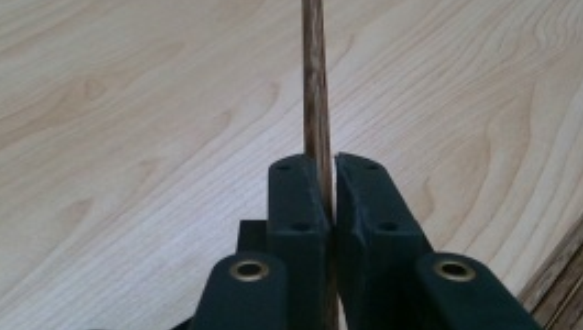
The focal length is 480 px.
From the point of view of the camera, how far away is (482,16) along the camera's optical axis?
322mm

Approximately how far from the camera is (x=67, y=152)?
22.8 centimetres

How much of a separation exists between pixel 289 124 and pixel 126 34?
0.371ft

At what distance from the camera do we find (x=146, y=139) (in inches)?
9.34

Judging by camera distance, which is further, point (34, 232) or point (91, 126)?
point (91, 126)

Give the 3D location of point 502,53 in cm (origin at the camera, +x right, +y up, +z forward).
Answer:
(13.2, 7.0, 30.3)

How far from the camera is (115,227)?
0.21 meters

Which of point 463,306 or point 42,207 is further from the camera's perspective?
point 42,207

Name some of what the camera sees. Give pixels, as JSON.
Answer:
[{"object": "single brown chopstick", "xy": [315, 69]}]

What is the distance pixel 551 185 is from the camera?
24.9 cm

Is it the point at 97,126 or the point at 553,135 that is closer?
the point at 97,126

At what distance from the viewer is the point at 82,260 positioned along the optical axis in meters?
0.20

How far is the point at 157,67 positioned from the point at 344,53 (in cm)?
10.9

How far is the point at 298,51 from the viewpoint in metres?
0.28

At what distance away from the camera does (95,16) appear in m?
0.28

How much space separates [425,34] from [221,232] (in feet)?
0.61

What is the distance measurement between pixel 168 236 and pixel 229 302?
154 mm

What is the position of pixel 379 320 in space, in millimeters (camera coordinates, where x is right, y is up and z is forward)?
(15, -26, 80)
